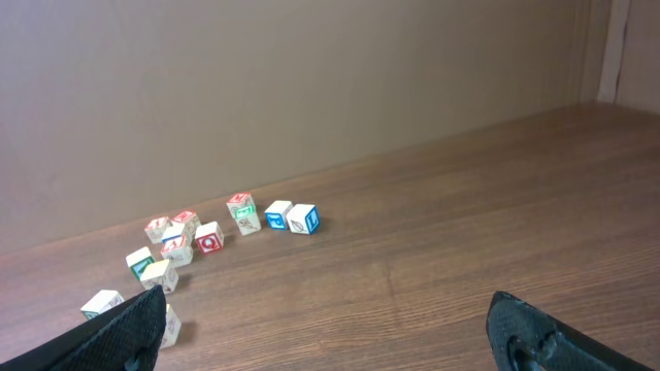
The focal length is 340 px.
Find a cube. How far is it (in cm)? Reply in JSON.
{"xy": [303, 217], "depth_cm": 44.5}
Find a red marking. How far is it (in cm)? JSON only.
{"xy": [182, 217], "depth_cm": 52.5}
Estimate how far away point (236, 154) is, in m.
0.608
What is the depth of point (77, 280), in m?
0.498
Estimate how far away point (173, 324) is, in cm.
35.4
